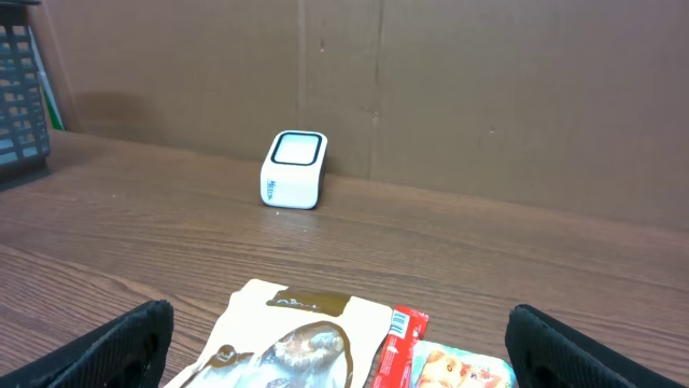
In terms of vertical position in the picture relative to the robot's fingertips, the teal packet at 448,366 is further down.
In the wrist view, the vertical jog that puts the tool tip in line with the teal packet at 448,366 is 0.136 m down.
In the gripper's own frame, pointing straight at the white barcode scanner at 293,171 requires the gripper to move down.
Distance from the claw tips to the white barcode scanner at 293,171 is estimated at 0.432 m.
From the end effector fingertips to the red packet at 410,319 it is 0.259 m.
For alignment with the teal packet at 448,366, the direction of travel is right.
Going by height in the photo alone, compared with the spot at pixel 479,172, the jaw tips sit lower.
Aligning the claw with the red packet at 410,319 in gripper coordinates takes 0.064 m right and 0.175 m down.
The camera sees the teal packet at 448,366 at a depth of 0.237 m.
